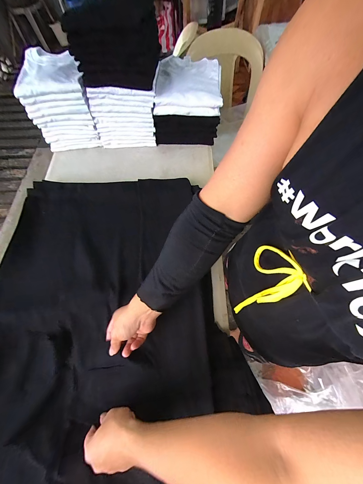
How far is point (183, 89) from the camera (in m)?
0.658
